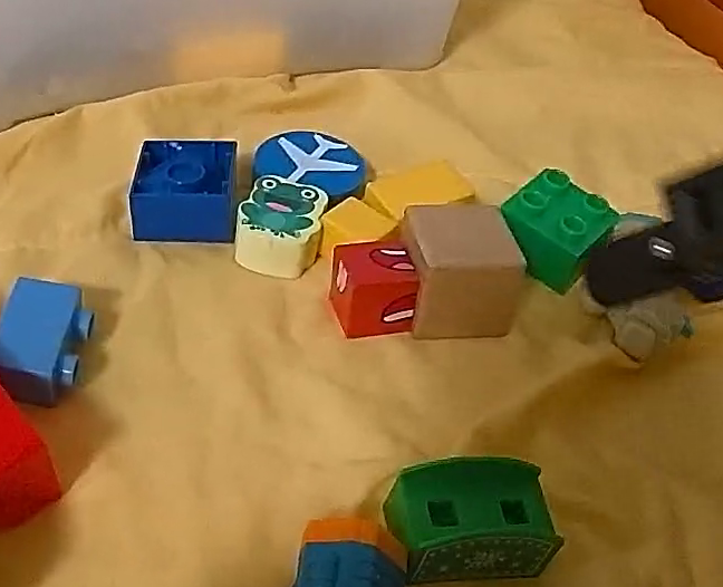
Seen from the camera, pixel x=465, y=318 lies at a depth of 239 mm.
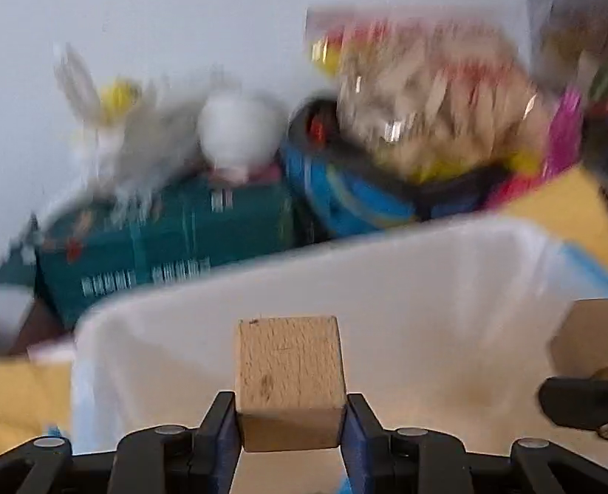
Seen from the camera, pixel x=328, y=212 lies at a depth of 546 mm.
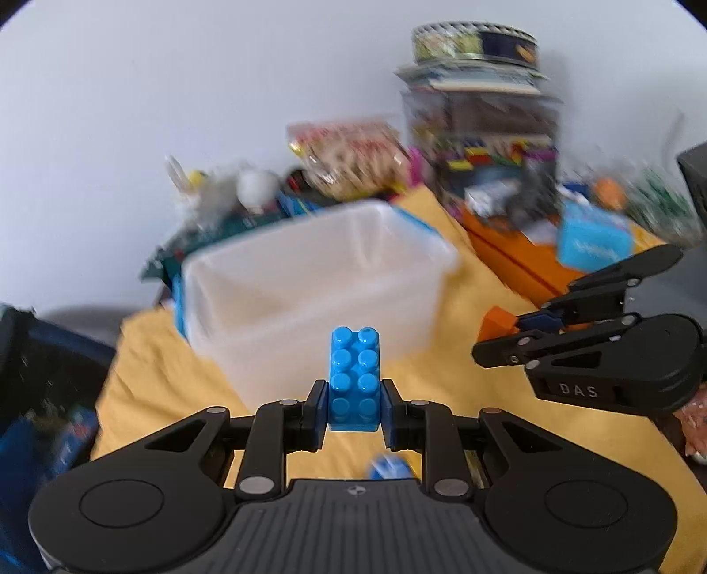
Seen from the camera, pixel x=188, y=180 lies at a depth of 528 mm.
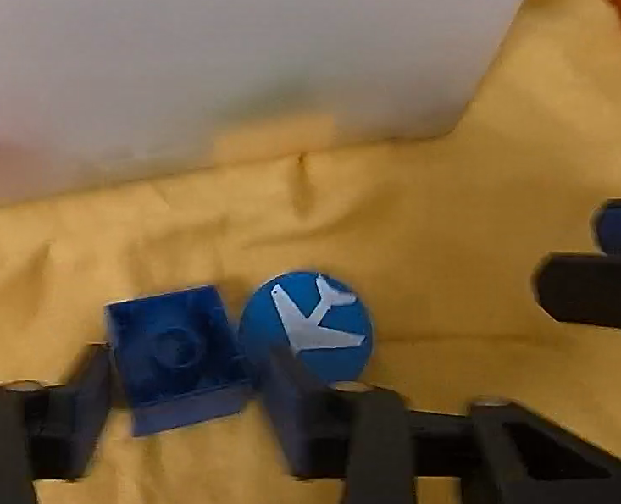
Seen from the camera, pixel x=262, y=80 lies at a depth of 193 mm.
